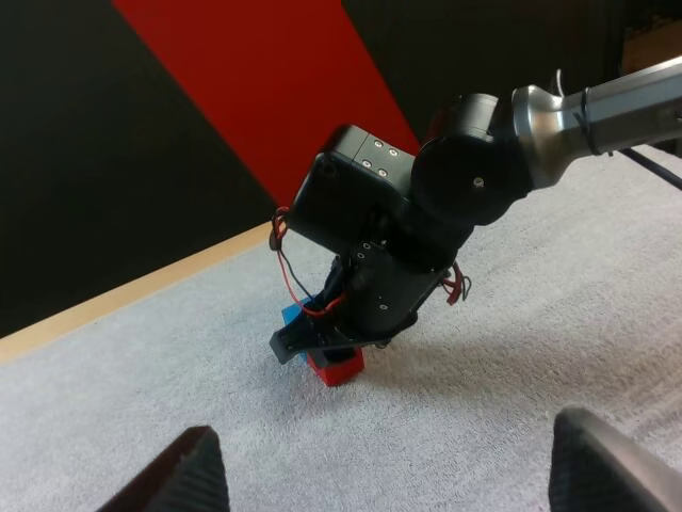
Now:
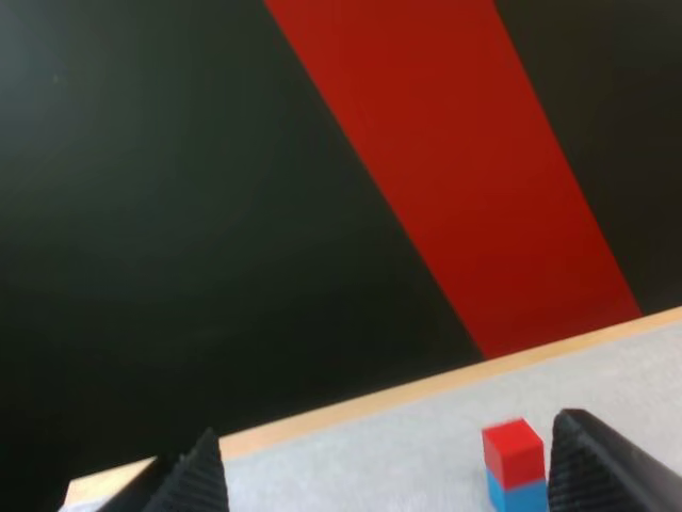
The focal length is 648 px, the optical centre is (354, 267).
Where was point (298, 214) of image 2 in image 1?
[54, 81]
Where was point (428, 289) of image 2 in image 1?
[218, 151]
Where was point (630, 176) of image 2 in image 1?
[402, 16]
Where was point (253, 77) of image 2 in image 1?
out of view
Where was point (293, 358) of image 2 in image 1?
[81, 242]
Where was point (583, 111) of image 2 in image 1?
out of view
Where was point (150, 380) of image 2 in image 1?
out of view
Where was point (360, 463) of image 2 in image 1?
[162, 334]
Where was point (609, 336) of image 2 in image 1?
hidden
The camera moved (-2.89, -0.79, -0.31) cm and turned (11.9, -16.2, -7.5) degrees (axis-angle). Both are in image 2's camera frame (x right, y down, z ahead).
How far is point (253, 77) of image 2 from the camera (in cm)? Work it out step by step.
Match in image 1: out of view, so can't triangulate
Depth ~ 93.1 cm
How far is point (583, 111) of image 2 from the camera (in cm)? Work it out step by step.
Match in image 1: out of view, so can't triangulate
Depth ~ 105.5 cm
